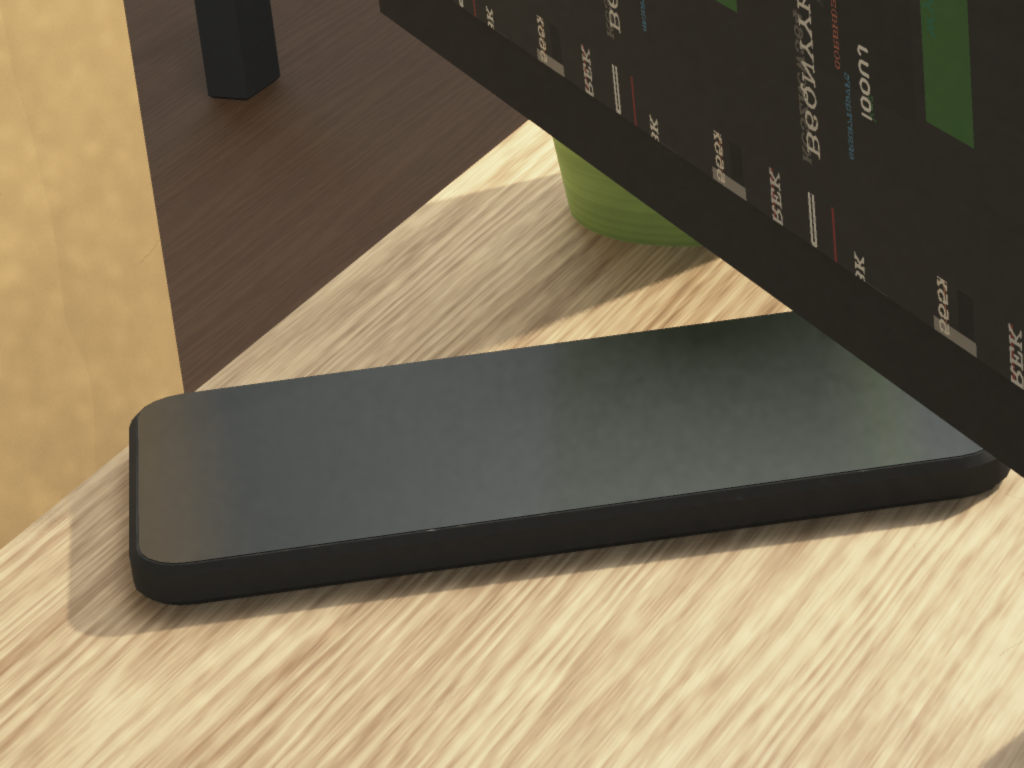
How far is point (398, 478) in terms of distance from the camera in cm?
60.7

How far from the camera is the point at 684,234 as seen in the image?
714 mm

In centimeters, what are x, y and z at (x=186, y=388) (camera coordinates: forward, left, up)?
(297.3, 28.9, -0.4)

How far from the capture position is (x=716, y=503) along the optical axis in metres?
0.589

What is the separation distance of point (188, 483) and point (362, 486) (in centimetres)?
3.3

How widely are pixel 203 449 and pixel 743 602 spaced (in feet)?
0.381

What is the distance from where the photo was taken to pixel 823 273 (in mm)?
384

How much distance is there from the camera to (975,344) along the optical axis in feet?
1.152

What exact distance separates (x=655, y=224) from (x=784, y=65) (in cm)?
33.6

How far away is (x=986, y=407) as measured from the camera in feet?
1.159

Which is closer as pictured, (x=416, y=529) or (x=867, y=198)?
(x=867, y=198)

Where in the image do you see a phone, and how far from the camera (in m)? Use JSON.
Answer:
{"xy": [525, 457], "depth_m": 0.610}

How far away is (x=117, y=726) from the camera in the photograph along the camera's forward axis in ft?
1.810

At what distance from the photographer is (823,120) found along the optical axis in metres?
0.372

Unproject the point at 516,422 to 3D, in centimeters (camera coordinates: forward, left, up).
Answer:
(62.4, -0.1, -0.7)

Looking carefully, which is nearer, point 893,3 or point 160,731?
point 893,3

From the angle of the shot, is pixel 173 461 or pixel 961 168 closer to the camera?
pixel 961 168

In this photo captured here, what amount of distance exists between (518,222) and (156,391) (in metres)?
0.348
